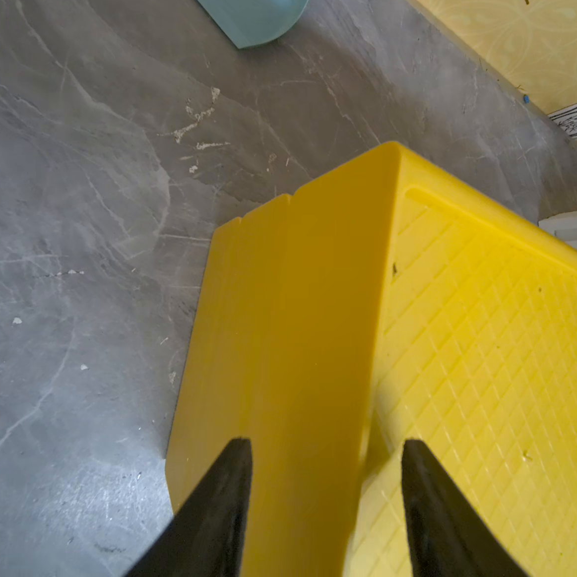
1. how far should the hand go to the side and up or down to be in front of the blue dustpan near <254, 9>
left by 2.4 inches, up by 5.9 inches
